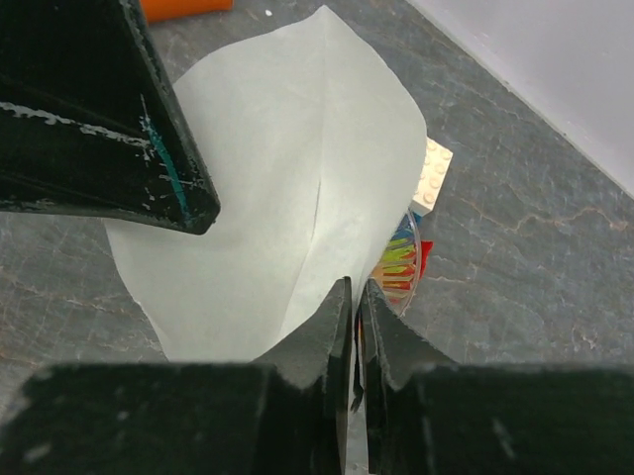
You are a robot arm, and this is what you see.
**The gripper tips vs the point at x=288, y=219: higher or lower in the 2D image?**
lower

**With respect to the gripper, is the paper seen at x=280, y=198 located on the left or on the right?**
left

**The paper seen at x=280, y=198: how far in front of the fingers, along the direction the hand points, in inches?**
about 1in

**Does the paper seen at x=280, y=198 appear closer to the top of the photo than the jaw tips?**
yes

